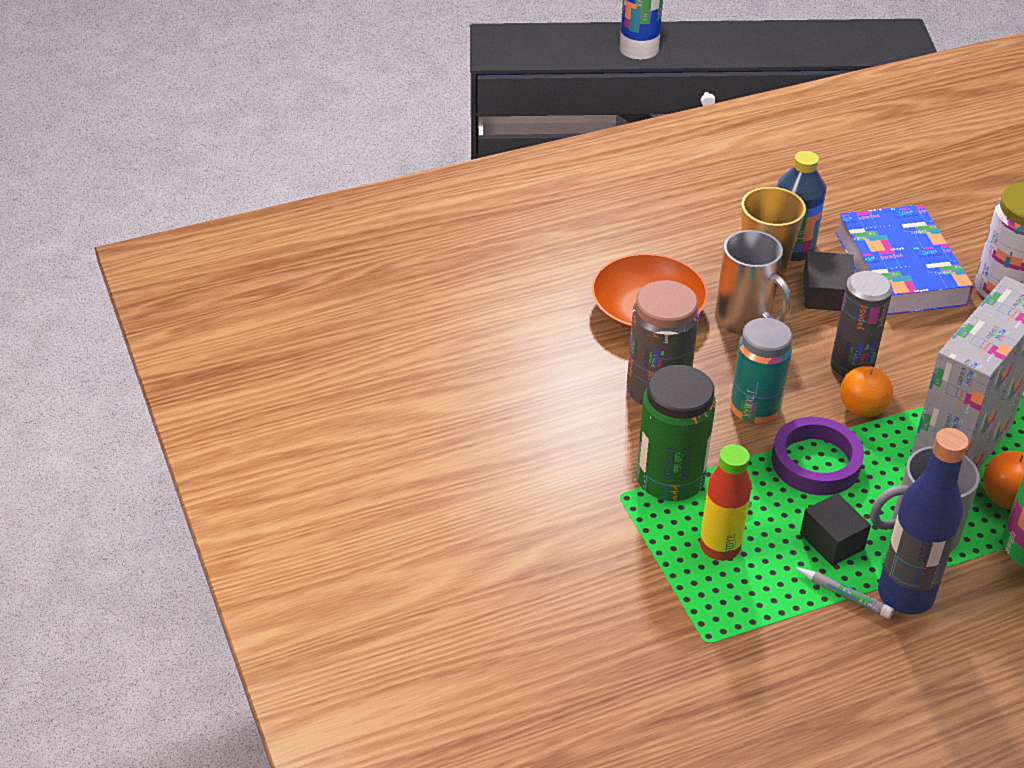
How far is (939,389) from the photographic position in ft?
5.286

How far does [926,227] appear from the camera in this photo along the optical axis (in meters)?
2.012

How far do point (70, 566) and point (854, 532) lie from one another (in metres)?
1.521

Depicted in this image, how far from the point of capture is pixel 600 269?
76.52 inches

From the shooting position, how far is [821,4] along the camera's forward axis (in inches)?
158.85

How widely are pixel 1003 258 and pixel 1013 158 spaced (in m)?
0.351

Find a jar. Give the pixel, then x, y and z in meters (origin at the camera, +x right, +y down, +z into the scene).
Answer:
(675,432), at (0.174, 0.052, 1.618)

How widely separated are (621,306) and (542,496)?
1.112 ft

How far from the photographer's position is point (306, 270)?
198.8cm

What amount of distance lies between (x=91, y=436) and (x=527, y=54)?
3.612 ft

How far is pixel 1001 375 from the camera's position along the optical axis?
1.603 meters

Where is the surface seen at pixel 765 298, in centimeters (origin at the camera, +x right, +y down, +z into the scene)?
(31.1, -10.5, 186.9)

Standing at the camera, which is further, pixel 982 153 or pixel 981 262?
pixel 982 153

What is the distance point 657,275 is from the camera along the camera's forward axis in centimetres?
196.7

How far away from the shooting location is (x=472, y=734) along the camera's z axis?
147.8cm

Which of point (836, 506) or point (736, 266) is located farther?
point (736, 266)

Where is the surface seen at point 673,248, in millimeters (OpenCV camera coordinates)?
(215, -181, 2029)

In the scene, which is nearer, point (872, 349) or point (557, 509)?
point (557, 509)
